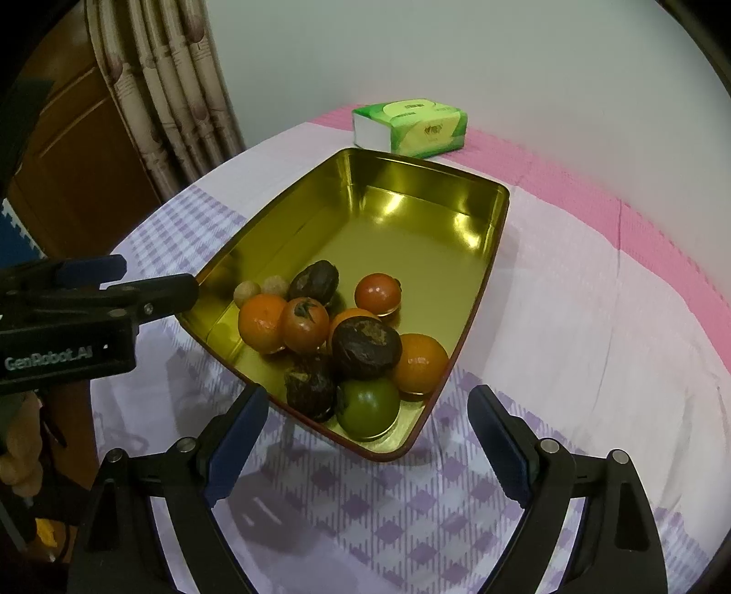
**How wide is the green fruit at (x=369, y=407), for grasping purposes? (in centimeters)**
Approximately 3.4 centimeters.

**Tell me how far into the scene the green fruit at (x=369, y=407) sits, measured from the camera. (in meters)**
Approximately 0.136 meters.

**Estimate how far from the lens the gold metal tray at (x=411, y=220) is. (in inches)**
Around 10.2 inches.

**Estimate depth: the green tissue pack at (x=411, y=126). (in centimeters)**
Close to 28.5 centimeters.

